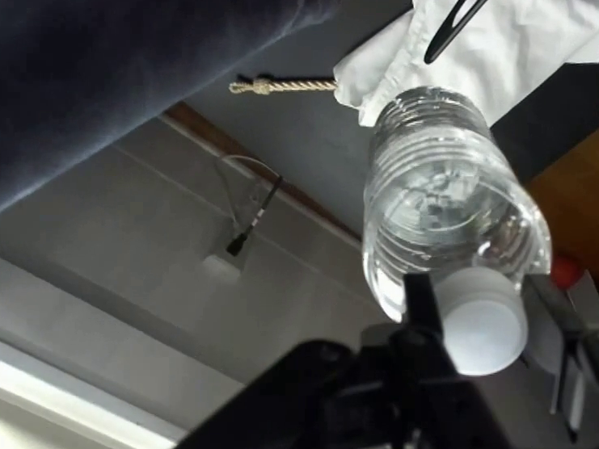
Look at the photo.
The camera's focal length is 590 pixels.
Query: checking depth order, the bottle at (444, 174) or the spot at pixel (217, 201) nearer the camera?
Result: The bottle at (444, 174) is in front.
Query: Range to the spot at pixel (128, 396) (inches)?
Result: Roughly 34.2 inches from the viewpoint.
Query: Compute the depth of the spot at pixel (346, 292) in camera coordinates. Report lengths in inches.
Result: 53.4 inches.
